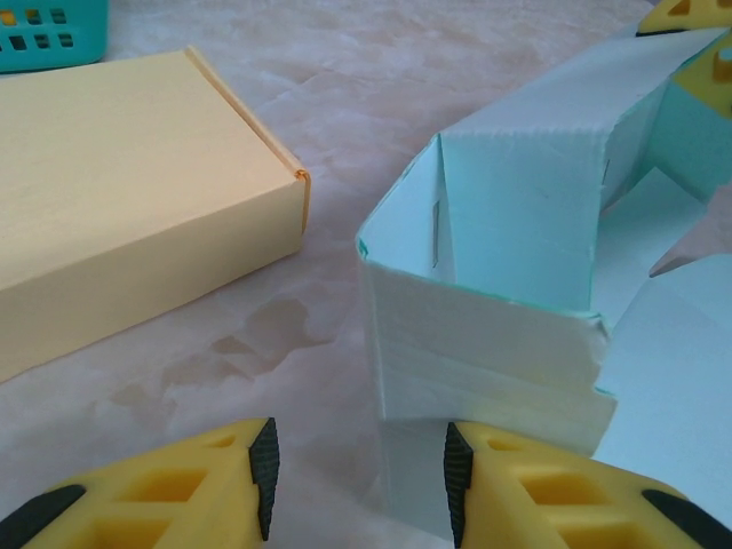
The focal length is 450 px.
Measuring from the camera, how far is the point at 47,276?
0.128 m

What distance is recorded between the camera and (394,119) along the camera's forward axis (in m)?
0.280

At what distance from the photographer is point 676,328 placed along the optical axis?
0.214 meters

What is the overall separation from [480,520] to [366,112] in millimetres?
253

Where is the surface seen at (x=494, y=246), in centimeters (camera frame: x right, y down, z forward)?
(3.3, -0.8, 10.7)

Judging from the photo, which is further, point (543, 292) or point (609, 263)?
point (609, 263)

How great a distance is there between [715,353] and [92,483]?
25.1 centimetres

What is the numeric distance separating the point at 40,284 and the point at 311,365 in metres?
0.091

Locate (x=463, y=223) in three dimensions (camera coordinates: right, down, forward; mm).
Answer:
(26, -13, 110)

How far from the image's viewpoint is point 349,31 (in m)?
0.342

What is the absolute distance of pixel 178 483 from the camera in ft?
0.235

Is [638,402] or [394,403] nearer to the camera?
[394,403]

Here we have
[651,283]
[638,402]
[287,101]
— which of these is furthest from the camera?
[287,101]

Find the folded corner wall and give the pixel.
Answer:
(491, 297)

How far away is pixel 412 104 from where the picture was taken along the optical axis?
29.6 cm

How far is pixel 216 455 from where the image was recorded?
7.3 centimetres

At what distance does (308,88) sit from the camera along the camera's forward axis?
0.284 m

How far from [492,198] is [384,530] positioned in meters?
0.107
